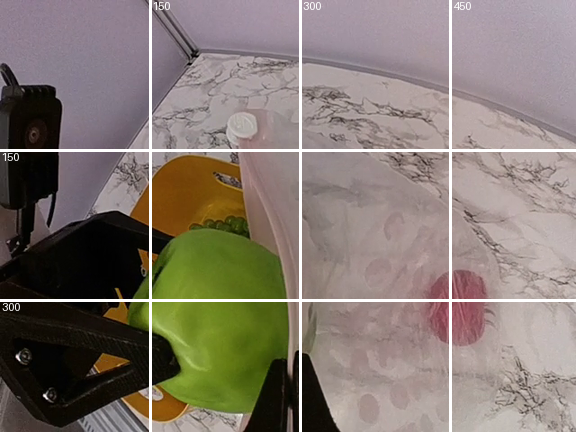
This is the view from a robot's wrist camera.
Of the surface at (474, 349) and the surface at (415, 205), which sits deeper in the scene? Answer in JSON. {"answer": "surface at (415, 205)"}
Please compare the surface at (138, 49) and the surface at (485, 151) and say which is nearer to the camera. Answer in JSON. {"answer": "surface at (485, 151)"}
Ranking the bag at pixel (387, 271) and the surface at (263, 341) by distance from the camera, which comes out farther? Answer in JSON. {"answer": "bag at pixel (387, 271)"}
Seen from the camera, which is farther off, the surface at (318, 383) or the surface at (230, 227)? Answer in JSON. {"answer": "surface at (230, 227)"}
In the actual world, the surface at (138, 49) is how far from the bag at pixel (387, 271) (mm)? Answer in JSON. {"answer_mm": 729}
